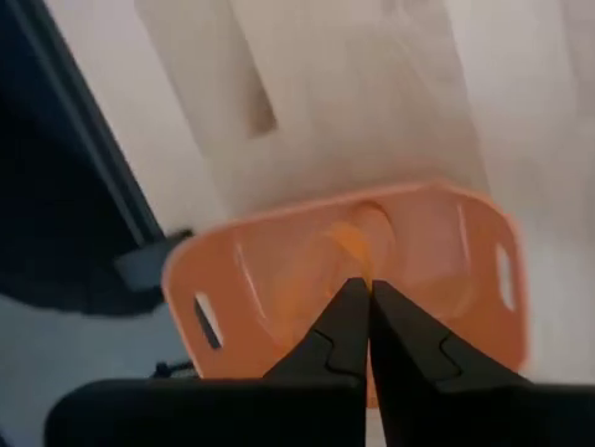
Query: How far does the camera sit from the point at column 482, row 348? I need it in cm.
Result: Estimated at 18.7 cm.
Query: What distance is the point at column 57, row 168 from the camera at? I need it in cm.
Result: Its depth is about 24.8 cm.
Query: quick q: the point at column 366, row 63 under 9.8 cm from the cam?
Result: No
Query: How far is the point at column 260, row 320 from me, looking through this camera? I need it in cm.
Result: The camera is 24.4 cm from the point at column 260, row 320.
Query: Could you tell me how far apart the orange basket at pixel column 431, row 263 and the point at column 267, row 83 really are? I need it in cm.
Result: Somewhere around 12.9 cm.
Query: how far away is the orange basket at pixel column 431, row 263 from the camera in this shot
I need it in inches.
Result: 8.5 in.
